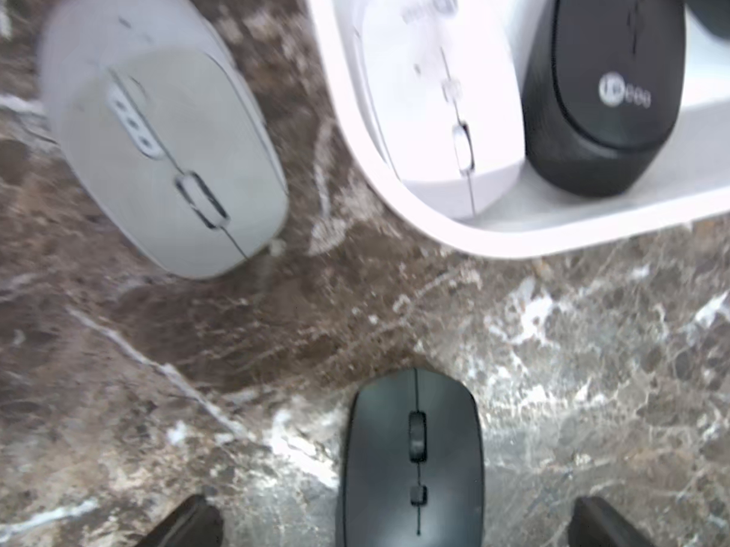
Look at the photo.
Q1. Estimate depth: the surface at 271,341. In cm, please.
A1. 17.2 cm

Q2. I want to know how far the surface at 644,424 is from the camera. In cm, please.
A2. 18.1 cm

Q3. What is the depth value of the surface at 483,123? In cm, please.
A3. 14.8 cm

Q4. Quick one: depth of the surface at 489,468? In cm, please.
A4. 17.7 cm

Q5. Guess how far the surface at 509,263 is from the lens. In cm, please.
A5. 17.8 cm

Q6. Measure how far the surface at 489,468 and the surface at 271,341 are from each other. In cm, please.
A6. 11.1 cm

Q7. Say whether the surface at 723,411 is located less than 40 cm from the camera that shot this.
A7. Yes

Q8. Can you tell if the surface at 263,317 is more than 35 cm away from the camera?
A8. No

